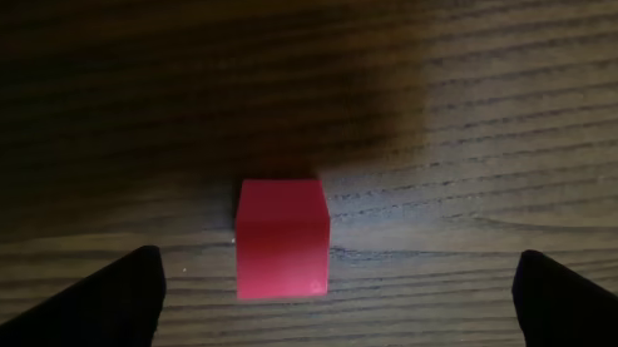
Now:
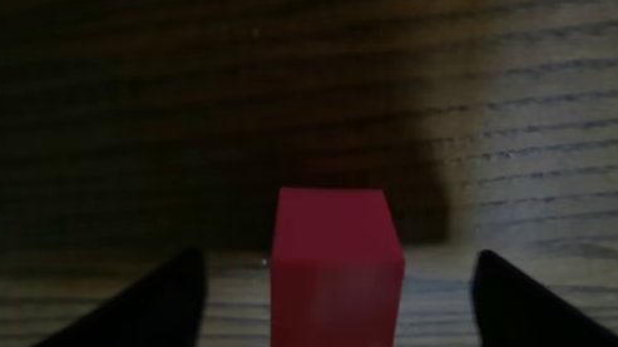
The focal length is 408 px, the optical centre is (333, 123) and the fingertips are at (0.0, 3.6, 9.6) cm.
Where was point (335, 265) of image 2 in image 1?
[281, 223]
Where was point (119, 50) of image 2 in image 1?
[123, 80]
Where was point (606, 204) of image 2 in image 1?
[488, 186]
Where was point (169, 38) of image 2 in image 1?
[161, 71]
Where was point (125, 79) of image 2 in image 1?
[127, 101]
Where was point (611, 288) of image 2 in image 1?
[503, 253]
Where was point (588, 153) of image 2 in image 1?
[469, 147]
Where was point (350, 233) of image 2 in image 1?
[294, 204]
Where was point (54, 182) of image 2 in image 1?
[69, 180]
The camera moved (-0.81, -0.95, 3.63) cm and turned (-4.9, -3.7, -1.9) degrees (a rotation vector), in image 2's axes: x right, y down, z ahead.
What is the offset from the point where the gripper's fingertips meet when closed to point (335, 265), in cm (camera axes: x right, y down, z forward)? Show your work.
In image 1: (281, 223)
Lens distortion: small
Without the rotation = (281, 223) rotated by (4.9, 3.7, 1.9) degrees = (306, 185)
Parallax in y = 185 - 265 = -80 px
Pixels from centre = 185 - 123 = 62 px
Depth = (focal length · move down - pixels from centre · move ahead) / parallax = (408 · (-0.95) - 62 · 3.63) / (-80) = (-387.6 - 225.06) / (-80) = -612.66 / (-80) = 7.7 cm
Right of the camera = (x - centre x) · depth / focal length = (335 - 333) · 7.7 / 408 = 0.0 cm
Down from the camera = (y - centre y) · depth / focal length = (265 - 123) · 7.7 / 408 = 2.7 cm
Offset = (right, down, depth) - fingertips = (0.0, 2.7, 7.7) - (0.0, 3.6, 9.6) = (0.0, -0.9, -1.9) cm
Between the fingers? maybe
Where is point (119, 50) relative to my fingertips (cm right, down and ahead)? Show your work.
In image 1: (123, 80)
Lens distortion: small
Without the rotation = (123, 80) rotated by (4.9, 3.7, 1.9) degrees = (155, 40)
Parallax in x = 155 - 119 = 36 px
Pixels from centre = 155 - 333 = -178 px
Depth = (focal length · move right - pixels from centre · move ahead) / parallax = (408 · (-0.81) - (-178) · 3.63) / 36 = (-330.48 - (-646.14)) / 36 = 315.66 / 36 = 8.8 cm
Right of the camera = (x - centre x) · depth / focal length = (119 - 333) · 8.8 / 408 = -4.6 cm
Down from the camera = (y - centre y) · depth / focal length = (50 - 123) · 8.8 / 408 = -1.6 cm
Offset = (right, down, depth) - fingertips = (-4.6, -1.6, 8.8) - (0.0, 3.6, 9.6) = (-4.6, -5.2, -0.8) cm
Between the fingers? no
